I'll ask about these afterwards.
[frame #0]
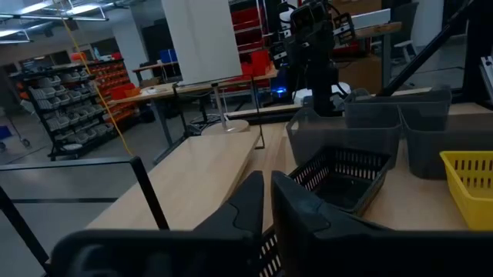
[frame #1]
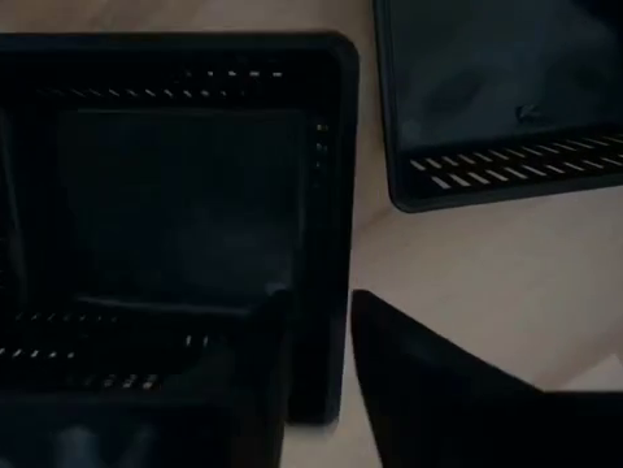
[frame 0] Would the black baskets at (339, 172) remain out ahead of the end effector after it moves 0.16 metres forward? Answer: yep
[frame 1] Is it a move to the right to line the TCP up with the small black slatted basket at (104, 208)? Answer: nope
